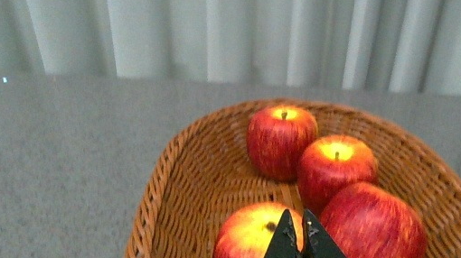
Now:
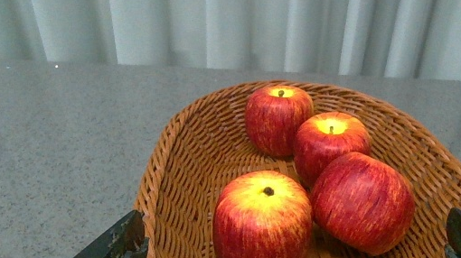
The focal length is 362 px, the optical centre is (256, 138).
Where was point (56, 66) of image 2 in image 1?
[54, 79]
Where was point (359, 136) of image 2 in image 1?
[366, 164]
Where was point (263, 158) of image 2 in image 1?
[265, 181]
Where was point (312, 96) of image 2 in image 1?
[316, 116]
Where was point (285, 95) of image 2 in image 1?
[288, 116]
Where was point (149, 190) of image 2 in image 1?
[145, 224]
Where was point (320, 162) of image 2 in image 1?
[325, 191]
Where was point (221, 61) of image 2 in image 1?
[222, 74]
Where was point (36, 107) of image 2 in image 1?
[32, 123]
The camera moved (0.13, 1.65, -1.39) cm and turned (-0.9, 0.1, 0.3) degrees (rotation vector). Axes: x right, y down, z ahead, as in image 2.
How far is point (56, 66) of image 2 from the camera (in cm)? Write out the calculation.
Same point in image 1: (54, 79)
Lens distortion: small
Without the rotation = (54, 79) rotated by (0.9, -0.1, -0.3) degrees = (52, 74)
Shift in y = 74 - 66 = 8 px, too small to triangulate
Estimated depth ~ 65.7 cm
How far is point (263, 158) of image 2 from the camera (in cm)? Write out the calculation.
Same point in image 1: (265, 181)
Lens distortion: small
Without the rotation = (265, 181) rotated by (0.9, -0.1, -0.3) degrees = (265, 175)
Shift in y = 175 - 158 = 17 px
Pixels from centre = 175 - 138 = 37 px
Depth = (focal length * move down - pixels from centre * move ahead) / shift = (362 * 1.65 - 37 * (-1.39)) / 17 = (597.3 - (-51.43)) / 17 = 648.73 / 17 = 38.2 cm
